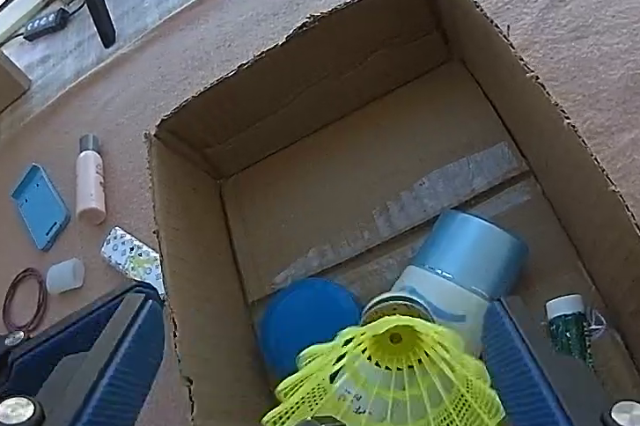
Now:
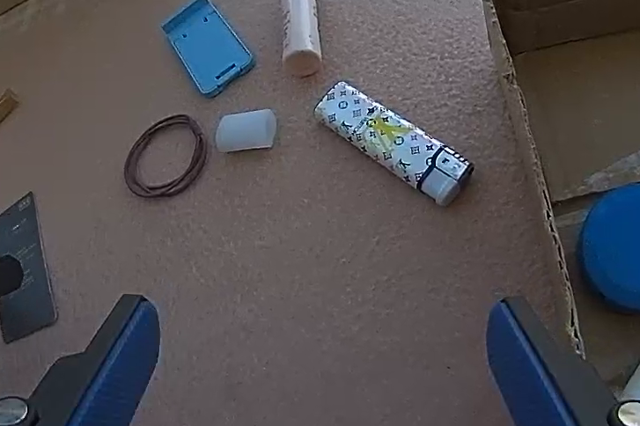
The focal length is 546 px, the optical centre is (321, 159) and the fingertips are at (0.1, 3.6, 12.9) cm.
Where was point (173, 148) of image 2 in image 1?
[28, 295]
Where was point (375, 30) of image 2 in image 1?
[141, 174]
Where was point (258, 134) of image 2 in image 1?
[68, 279]
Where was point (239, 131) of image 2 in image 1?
[58, 279]
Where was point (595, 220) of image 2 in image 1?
[272, 317]
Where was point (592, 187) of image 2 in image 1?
[277, 285]
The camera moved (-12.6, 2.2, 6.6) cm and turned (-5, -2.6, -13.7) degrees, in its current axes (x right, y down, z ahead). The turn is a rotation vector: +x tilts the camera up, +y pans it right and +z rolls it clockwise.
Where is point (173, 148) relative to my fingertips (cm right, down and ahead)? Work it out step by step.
Same point in image 1: (28, 295)
Lens distortion: too large to triangulate
Estimated depth ≈ 29.1 cm
Right of the camera ≈ -8.1 cm
Down from the camera ≈ -0.6 cm
From the fingertips = (right, down, depth) - fingertips = (-8.1, -0.6, 29.1) - (0.1, 3.6, 12.9) = (-8.2, -4.2, 16.2) cm
Would closing now pinch that exact spot? no
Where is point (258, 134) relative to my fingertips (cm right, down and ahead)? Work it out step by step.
Same point in image 1: (68, 279)
Lens distortion: too large to triangulate
Estimated depth ≈ 26.1 cm
Right of the camera = (x - centre x) * depth / focal length = (258 - 321) * 26.1 / 546 = -3.0 cm
Down from the camera = (y - centre y) * depth / focal length = (134 - 159) * 26.1 / 546 = -1.2 cm
From the fingertips = (right, down, depth) - fingertips = (-3.0, -1.2, 26.1) - (0.1, 3.6, 12.9) = (-3.1, -4.8, 13.2) cm
Would closing now pinch that exact spot? no
